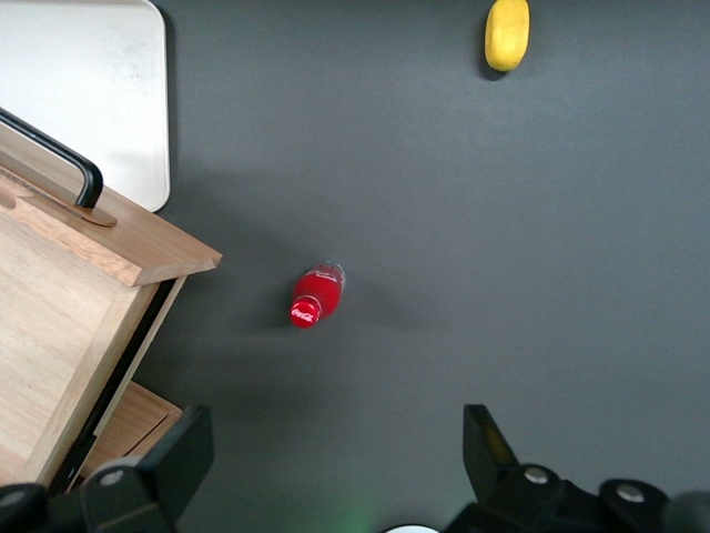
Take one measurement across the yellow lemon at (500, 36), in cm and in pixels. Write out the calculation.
Real size ≈ 5.3 cm
Endpoints: (484, 36), (529, 36)
Size in the image = 529 - 484 = 45 px
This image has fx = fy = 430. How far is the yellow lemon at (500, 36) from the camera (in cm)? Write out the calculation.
Depth = focal length × real size / size in the image = 430 × 5.3 / 45 = 50.6 cm
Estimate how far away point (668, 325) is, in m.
0.604
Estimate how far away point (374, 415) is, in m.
0.628
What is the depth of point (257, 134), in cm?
57.2
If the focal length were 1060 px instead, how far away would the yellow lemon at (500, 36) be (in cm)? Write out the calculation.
Depth = focal length × real size / size in the image = 1060 × 5.3 / 45 = 124.8 cm
